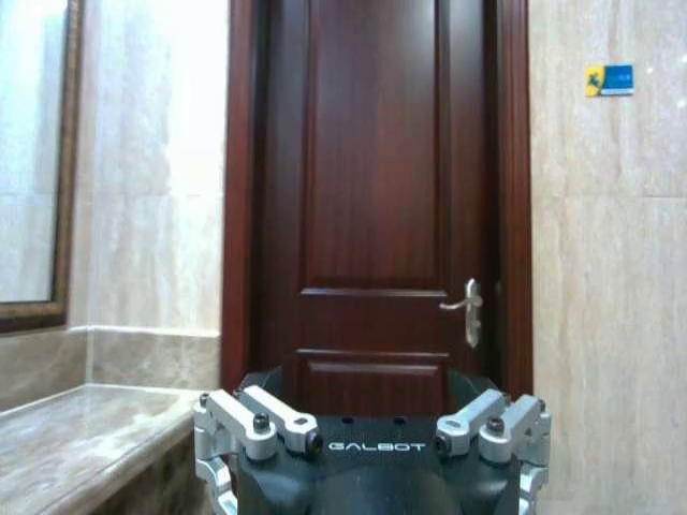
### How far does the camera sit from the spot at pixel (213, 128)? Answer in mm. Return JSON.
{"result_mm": 971}

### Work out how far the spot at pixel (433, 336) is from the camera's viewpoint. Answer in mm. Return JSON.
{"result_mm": 1001}

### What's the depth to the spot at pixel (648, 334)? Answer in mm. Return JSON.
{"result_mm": 886}

